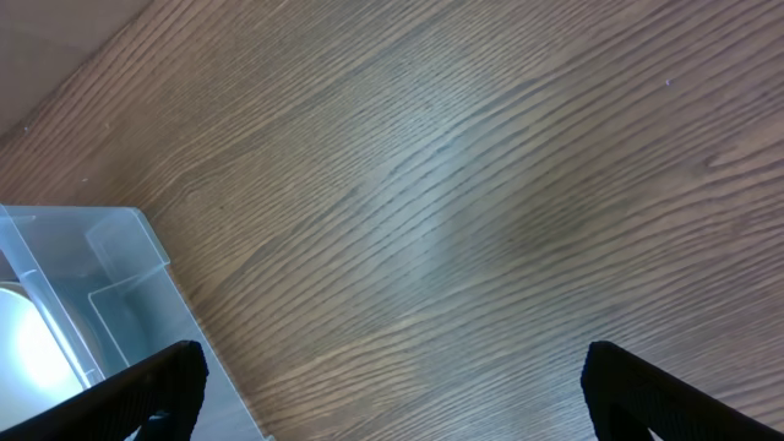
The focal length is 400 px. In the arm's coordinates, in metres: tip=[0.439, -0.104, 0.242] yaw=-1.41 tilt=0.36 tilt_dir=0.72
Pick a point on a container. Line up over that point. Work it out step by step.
Container: at (104, 234)
Going straight down, the gripper lands at: (448, 225)
Gap right in the image ≈ -0.354 m
Gap up in the image ≈ -0.021 m
Image right, in the arm's axes = (cos(yaw), sin(yaw)) = (cos(-1.41), sin(-1.41)) = (0.160, -0.987)
Image up, in the arm's axes = (-sin(yaw), cos(yaw)) = (0.987, 0.160)
Move = gap right × image right + gap up × image up = -0.354 × (0.160, -0.987) + (-0.021) × (0.987, 0.160) = (-0.077, 0.346) m
Target = tip + move = (0.439, -0.104) + (-0.077, 0.346) = (0.362, 0.242) m
Length of the move = √((-0.077)² + 0.346²) = 0.354 m
Lined up before moving (within 0.02 m)? 0.354 ≥ 0.02, so no
